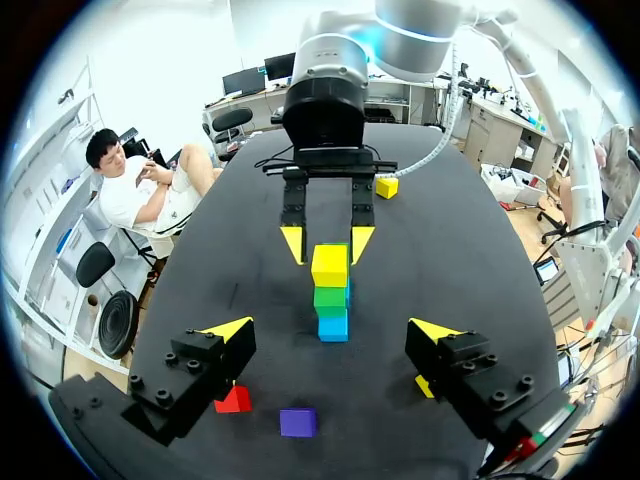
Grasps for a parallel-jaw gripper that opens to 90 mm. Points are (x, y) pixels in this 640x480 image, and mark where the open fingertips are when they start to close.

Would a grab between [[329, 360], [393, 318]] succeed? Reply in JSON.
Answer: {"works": false, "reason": "misses"}

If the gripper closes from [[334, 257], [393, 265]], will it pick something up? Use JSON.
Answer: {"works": false, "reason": "finger_hits_object"}

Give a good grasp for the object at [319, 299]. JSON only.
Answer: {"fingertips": [[304, 292], [358, 293]]}

